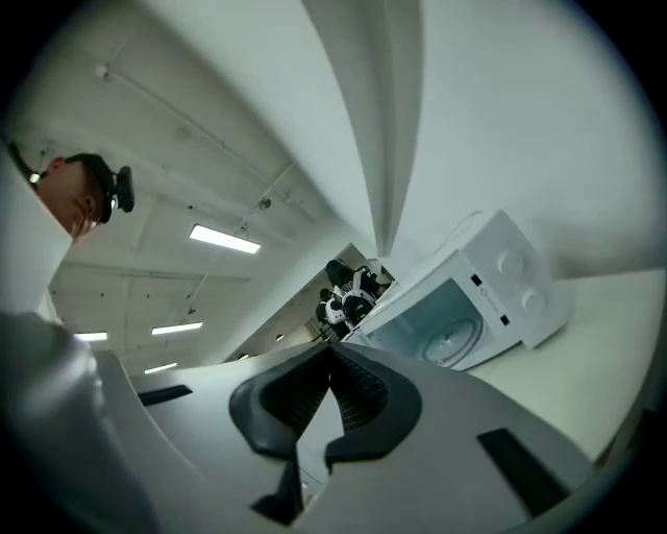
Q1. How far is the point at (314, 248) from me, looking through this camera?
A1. Around 3.643 m.

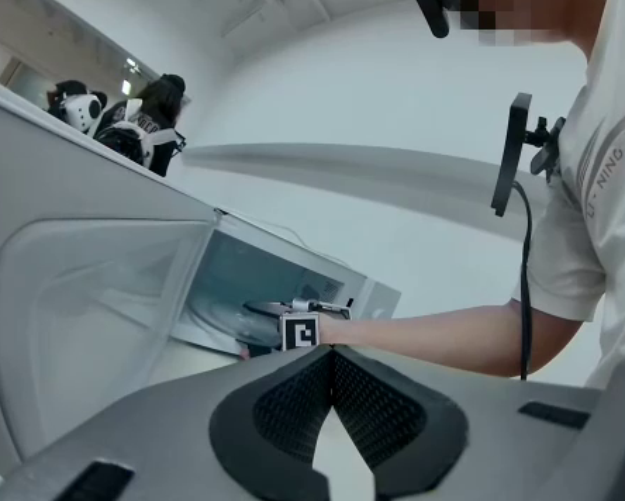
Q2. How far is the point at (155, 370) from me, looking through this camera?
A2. Around 0.260 m.

